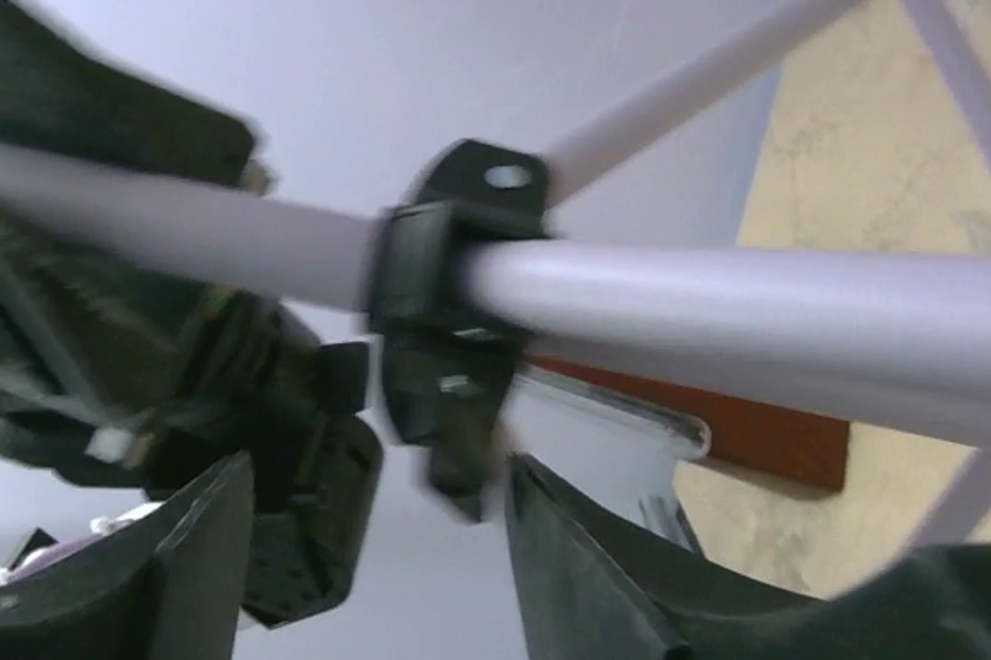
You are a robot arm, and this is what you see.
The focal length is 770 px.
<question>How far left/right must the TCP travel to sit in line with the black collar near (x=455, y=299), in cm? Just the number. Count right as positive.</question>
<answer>+1.3</answer>
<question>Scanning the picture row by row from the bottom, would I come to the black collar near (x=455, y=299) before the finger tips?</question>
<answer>no</answer>
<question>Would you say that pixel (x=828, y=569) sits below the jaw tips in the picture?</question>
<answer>yes</answer>
